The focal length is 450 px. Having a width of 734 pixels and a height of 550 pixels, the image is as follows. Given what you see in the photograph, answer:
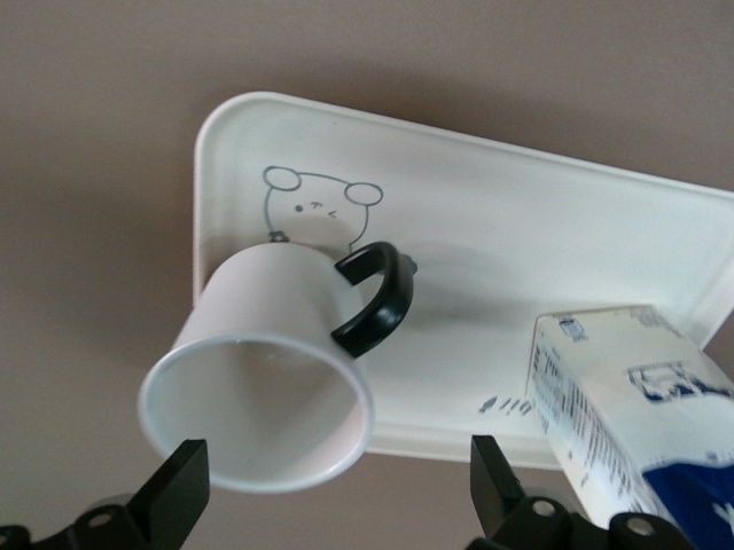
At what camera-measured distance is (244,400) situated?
0.236 metres

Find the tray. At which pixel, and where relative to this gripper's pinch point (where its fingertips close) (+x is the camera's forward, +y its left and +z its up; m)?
(516,219), offset (0.072, -0.088, 0.094)

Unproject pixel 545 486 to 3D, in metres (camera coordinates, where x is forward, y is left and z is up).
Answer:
(0.355, -0.141, -0.167)

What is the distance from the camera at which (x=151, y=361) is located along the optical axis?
0.276 meters

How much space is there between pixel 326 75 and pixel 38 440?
1.026 ft

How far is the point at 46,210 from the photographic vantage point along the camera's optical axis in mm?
224

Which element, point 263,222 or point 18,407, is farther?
point 18,407

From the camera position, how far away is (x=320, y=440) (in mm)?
214

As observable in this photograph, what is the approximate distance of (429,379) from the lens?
0.292 meters

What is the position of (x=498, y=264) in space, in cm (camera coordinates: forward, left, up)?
(25.0, -7.2, 0.9)

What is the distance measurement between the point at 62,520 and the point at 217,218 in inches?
12.12

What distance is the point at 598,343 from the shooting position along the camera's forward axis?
0.241m

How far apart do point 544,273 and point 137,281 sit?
23.0 cm

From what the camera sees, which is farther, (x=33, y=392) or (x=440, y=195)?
(x=33, y=392)

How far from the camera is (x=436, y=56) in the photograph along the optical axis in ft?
0.645

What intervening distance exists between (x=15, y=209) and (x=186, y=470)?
0.593 ft

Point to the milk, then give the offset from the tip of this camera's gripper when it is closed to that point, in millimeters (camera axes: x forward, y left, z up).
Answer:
(631,401), offset (39, -131, 6)

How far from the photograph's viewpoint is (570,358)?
9.25 inches

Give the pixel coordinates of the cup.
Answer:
(271, 344)

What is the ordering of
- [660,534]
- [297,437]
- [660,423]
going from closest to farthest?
[660,534] → [660,423] → [297,437]
